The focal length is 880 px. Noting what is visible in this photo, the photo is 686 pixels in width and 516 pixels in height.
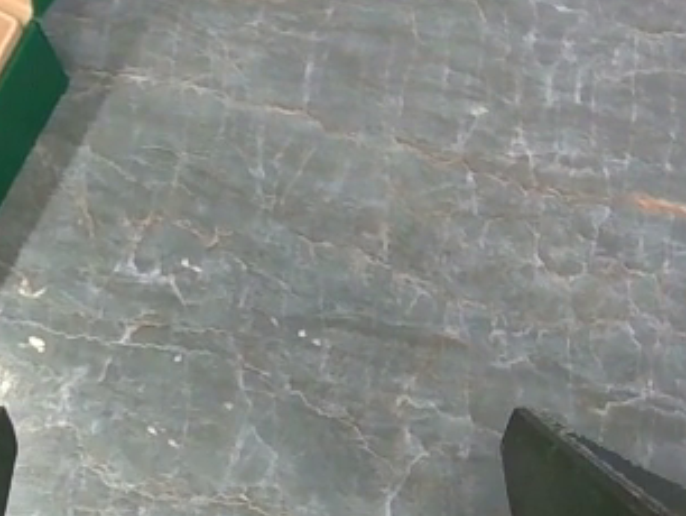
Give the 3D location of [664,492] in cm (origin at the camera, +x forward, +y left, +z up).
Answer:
(10.7, -3.8, -2.8)

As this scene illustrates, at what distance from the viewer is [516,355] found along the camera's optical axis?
0.391 meters

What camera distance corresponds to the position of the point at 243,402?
1.236 feet

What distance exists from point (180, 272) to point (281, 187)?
0.196ft

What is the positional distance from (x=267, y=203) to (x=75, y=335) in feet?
0.341

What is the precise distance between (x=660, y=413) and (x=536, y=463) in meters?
0.279

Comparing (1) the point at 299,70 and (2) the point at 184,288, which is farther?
(1) the point at 299,70

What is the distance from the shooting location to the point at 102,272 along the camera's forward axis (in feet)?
1.260

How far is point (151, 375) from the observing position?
37.6 centimetres

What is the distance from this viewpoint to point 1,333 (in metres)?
0.374

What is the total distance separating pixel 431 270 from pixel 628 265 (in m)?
0.089

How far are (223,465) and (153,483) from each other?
0.031 m

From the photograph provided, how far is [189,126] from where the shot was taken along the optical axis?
15.83 inches

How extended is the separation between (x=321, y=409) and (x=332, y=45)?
0.168 m

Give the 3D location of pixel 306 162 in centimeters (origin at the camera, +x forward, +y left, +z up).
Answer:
(40.3, 1.7, 4.3)

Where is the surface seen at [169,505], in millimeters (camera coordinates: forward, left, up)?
(364, 74, -106)

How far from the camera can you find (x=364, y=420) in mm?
379

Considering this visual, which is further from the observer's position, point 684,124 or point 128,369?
point 684,124

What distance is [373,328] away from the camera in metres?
0.388

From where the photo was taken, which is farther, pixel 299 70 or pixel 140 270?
pixel 299 70

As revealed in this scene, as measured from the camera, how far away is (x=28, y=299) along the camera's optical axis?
14.91 inches
